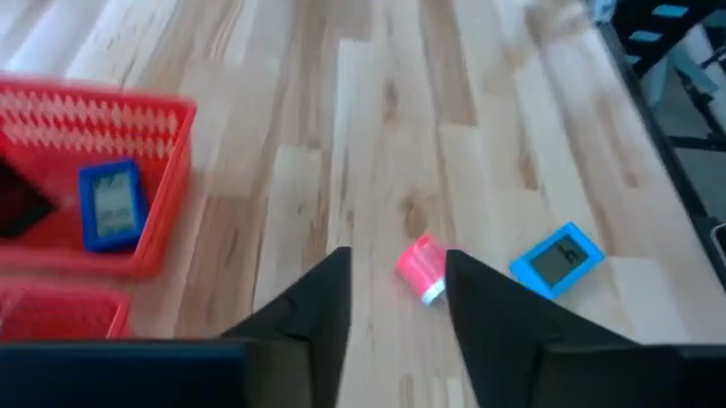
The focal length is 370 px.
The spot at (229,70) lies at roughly 12.9 inches from the camera.
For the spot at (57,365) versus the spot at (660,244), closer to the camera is the spot at (57,365).
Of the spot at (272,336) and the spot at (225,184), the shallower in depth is the spot at (272,336).
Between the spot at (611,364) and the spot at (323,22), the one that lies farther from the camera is the spot at (323,22).
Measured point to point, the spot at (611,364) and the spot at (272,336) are 1.9 inches apart.
